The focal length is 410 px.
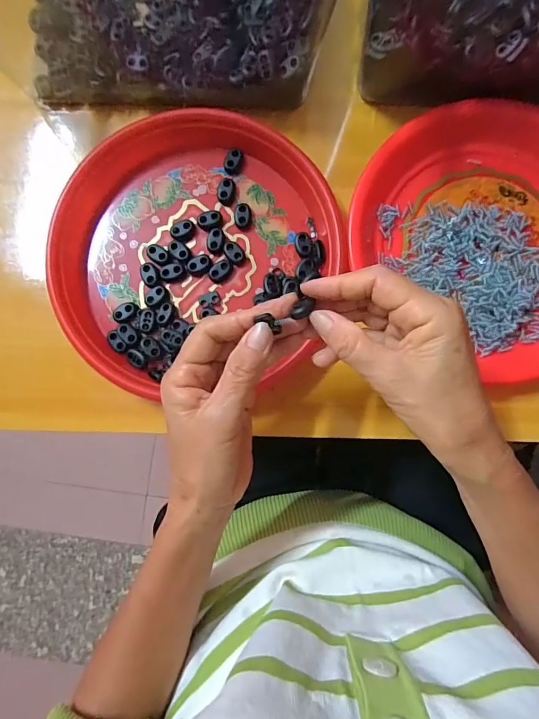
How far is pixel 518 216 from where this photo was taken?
13.81 inches

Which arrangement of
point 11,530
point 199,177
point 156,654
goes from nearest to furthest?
1. point 156,654
2. point 199,177
3. point 11,530

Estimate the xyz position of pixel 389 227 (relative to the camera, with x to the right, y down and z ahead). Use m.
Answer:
(0.104, -0.115, 0.353)

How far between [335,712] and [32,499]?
2.691 ft

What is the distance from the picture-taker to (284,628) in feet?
0.788

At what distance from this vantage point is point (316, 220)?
0.356 m

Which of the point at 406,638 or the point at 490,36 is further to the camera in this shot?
the point at 490,36

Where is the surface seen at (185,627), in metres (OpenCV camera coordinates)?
(-0.060, 0.191, 0.289)

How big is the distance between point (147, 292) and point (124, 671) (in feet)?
0.915

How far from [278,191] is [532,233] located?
22.3 centimetres

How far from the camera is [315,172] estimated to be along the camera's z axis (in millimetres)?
336

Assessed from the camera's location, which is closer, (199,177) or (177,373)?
(177,373)

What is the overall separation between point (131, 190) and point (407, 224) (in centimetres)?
24.9

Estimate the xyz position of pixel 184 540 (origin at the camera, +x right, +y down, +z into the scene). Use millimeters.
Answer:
(-52, 112, 251)

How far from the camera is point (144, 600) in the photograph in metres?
0.267

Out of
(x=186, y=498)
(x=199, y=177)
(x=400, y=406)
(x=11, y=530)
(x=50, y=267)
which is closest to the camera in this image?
(x=400, y=406)

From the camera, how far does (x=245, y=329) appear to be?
0.807 ft

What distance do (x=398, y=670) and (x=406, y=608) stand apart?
0.207ft

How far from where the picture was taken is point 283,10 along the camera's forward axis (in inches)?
13.16

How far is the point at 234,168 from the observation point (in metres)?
0.360

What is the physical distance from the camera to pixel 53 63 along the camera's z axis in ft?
1.215

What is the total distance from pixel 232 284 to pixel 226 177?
3.83 inches

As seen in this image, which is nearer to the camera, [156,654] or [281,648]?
[281,648]
